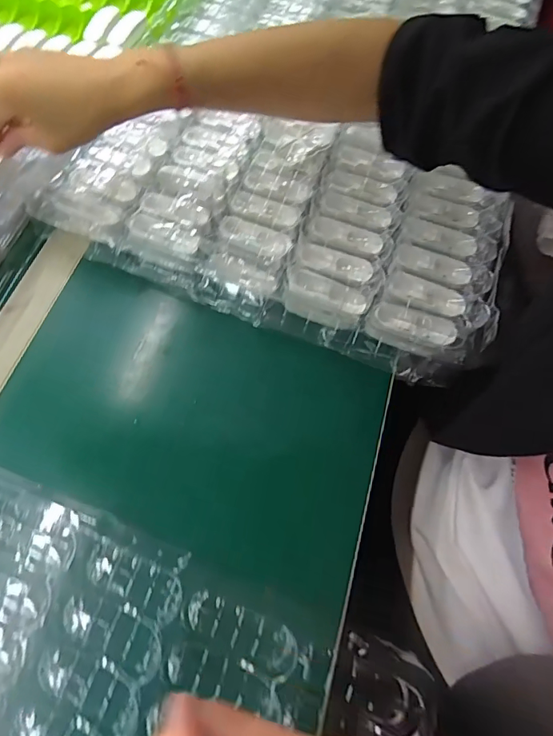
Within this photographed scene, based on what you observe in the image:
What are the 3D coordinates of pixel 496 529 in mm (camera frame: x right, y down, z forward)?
(169, 122, 386)

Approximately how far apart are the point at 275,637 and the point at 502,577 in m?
0.179

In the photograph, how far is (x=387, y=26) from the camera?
0.972 feet

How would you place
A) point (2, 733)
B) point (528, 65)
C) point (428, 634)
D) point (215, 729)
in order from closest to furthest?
point (215, 729), point (528, 65), point (2, 733), point (428, 634)

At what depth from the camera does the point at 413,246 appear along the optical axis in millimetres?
398

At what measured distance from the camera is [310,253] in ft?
1.257

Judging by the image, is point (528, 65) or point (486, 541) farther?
point (486, 541)

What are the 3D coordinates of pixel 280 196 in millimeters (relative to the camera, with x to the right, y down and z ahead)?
(2, -160, 393)

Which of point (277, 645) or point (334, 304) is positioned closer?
point (277, 645)

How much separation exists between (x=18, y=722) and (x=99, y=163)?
0.418m

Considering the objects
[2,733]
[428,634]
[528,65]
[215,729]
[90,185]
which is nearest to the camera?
[215,729]

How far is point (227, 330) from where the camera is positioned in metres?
0.379

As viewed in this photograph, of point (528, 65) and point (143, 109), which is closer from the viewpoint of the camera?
point (528, 65)

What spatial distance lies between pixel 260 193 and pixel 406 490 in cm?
32.6

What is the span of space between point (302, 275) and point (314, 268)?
1.7 cm

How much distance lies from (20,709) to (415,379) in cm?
35.1

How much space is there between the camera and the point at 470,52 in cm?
27.1

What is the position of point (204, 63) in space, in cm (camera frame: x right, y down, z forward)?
(-5.2, -21.8, 28.8)

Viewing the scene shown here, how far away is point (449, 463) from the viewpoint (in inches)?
16.68

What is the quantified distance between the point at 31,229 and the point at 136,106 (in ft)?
0.533

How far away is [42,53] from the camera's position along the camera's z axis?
0.881 feet

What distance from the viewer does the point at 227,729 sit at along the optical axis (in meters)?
0.192

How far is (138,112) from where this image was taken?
0.297m
